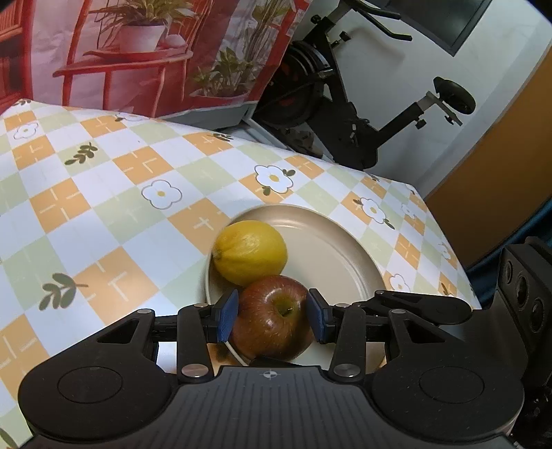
Input: Which one is more in the foreground, the lemon at [250, 252] or the apple at [269, 333]?
Output: The apple
Input: Find the depth of the checked tablecloth at [138, 207]. Measure in centimeters.
Output: 23.3cm
Input: What's the camera depth reading for the beige plate at [331, 256], in centimeters?
Output: 29.1cm
Input: how far the apple at [269, 333] from the checked tablecloth at [138, 207]
Measure in centimeters.
Output: 18.0cm
Input: If you measured straight from point [78, 112] to the lemon at [250, 252] with a ruler, what would you get, in centimeters?
Output: 35.0cm
Input: Point [420, 259] and the beige plate at [331, 256]: distance, in centimeters?
Output: 20.8cm
